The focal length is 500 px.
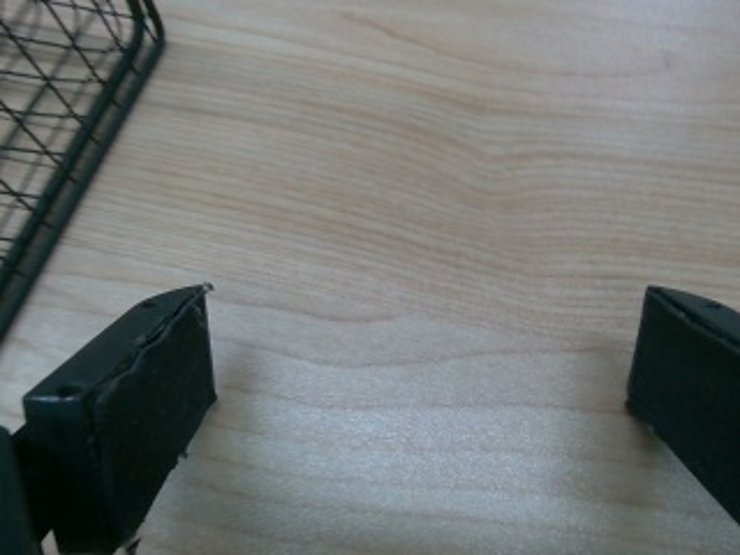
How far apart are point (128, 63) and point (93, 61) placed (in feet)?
0.049

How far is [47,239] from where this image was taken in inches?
4.66

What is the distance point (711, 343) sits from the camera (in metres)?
0.067

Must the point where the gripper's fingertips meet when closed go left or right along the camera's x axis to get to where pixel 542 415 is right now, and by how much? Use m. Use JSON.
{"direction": "right", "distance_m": 0.023}

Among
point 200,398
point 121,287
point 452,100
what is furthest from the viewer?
point 452,100

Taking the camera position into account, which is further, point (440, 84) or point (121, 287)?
point (440, 84)

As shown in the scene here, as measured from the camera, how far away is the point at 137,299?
11.3cm

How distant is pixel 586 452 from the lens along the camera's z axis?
0.313 feet

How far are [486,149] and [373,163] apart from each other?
0.029 metres

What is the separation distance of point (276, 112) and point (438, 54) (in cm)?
5.0

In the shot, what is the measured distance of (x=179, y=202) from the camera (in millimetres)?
124

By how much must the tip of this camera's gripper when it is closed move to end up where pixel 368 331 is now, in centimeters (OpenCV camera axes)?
(-1.1, 0.5, -0.5)

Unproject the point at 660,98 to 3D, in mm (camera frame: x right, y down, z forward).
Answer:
(79, -49, 135)

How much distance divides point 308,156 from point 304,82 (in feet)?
0.088

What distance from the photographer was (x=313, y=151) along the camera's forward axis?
0.130 metres

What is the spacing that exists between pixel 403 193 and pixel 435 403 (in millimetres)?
51

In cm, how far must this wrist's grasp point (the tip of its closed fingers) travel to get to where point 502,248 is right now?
2.4

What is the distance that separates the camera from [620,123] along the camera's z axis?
0.131 metres

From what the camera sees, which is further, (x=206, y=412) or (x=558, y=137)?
(x=558, y=137)

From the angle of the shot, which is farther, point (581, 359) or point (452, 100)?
point (452, 100)

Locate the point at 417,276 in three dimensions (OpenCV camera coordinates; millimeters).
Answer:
(11, 0, 113)

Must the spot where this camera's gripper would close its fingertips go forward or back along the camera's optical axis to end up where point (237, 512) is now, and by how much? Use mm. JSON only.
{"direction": "back", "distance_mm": 19}

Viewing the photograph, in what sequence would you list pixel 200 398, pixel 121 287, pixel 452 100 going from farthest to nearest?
1. pixel 452 100
2. pixel 121 287
3. pixel 200 398

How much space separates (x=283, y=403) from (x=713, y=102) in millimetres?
136

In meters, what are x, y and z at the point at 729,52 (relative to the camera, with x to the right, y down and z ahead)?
(0.104, -0.065, 0.142)

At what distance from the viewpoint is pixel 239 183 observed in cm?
12.6

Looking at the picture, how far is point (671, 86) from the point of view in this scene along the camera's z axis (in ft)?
0.448
